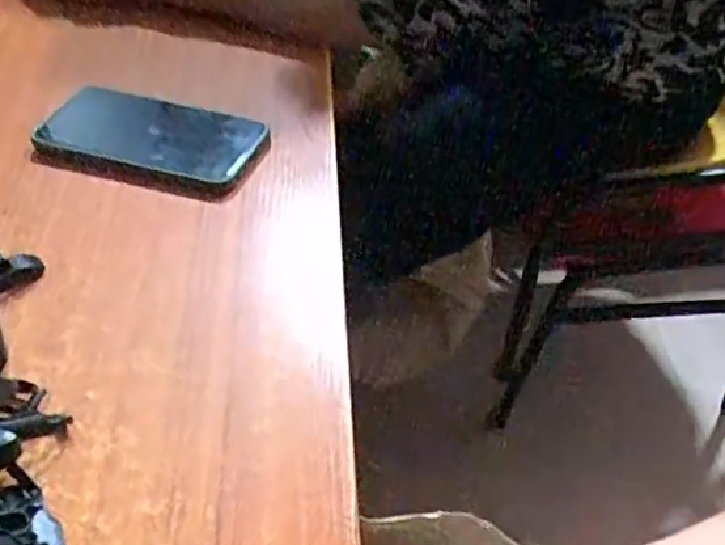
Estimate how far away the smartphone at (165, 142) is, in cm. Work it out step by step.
Edge pixels: (48, 116), (254, 158)
Actual size across the view: about 15.5 cm
Size in the image = sqrt((254 - 48)^2 + (158 - 116)^2) = 210 px
Focal length: about 740 px
Depth = focal length * actual size / size in the image = 740 * 15.5 / 210 = 54.6 cm
